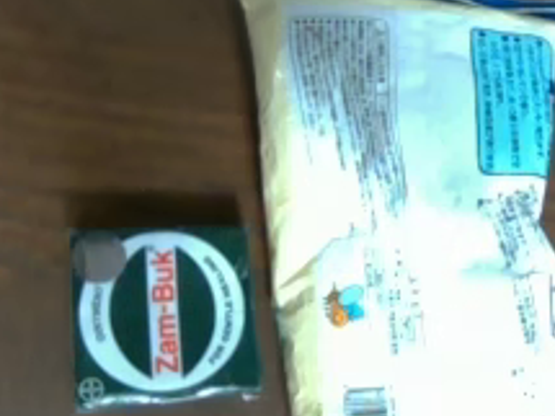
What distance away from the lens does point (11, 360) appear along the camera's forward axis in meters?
0.321

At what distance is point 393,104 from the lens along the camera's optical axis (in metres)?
0.295

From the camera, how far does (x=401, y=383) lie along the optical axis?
0.300 metres

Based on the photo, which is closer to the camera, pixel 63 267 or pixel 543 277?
pixel 543 277

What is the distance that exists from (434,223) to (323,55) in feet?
0.234

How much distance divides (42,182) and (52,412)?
8.4cm

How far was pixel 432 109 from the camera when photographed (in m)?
0.291

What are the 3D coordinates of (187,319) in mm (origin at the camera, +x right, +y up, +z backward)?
(-30, -39, -307)

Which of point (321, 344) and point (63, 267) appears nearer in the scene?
point (321, 344)

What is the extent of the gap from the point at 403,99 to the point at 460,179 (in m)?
0.034

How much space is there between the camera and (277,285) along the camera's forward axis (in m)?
0.324

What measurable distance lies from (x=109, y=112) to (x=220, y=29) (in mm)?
56

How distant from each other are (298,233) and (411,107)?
6.4cm

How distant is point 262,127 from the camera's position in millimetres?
324

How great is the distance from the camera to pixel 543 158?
28.7cm

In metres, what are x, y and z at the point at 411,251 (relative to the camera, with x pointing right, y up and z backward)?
(0.049, -0.016, -0.301)

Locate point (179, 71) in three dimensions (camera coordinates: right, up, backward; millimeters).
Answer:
(-37, 54, -351)

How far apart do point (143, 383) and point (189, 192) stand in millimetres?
79

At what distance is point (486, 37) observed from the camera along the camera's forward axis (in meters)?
0.301

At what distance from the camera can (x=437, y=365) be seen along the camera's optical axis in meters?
0.298
